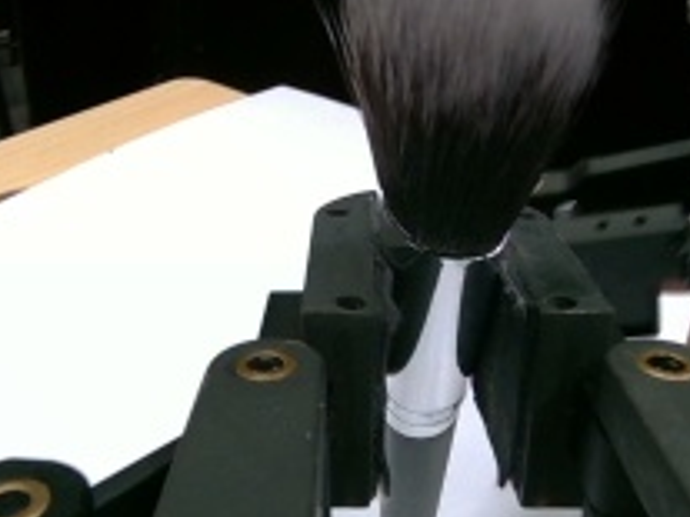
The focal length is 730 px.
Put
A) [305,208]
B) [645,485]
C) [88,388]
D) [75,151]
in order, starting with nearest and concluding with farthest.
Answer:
[645,485] → [88,388] → [305,208] → [75,151]

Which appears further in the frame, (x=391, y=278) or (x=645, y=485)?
(x=391, y=278)

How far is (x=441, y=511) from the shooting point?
0.895ft

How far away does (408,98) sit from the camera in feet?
0.252

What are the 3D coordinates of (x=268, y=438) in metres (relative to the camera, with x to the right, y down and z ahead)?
(-0.007, 0.016, 0.064)

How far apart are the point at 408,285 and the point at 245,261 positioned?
1.004ft

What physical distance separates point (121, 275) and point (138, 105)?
0.881 feet

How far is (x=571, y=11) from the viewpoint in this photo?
71 millimetres

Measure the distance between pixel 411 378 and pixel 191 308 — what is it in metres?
0.264

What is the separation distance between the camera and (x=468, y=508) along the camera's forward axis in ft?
0.904

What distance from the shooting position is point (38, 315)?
13.37 inches

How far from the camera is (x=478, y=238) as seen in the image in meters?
0.088

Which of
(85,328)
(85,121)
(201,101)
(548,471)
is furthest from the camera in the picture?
(201,101)

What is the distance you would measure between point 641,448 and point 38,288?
0.338 metres

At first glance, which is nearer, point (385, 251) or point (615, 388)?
point (615, 388)

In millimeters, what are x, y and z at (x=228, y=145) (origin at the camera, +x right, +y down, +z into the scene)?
(-81, -79, 510)

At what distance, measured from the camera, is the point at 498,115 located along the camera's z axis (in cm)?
7.6

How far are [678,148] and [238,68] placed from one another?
118.8 cm

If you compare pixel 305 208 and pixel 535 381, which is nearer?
pixel 535 381

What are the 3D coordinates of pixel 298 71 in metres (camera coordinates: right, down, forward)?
(-0.079, -0.322, 1.253)

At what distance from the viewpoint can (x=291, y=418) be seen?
0.218 ft

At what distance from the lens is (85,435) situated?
284mm

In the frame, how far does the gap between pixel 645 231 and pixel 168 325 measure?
22.8 cm
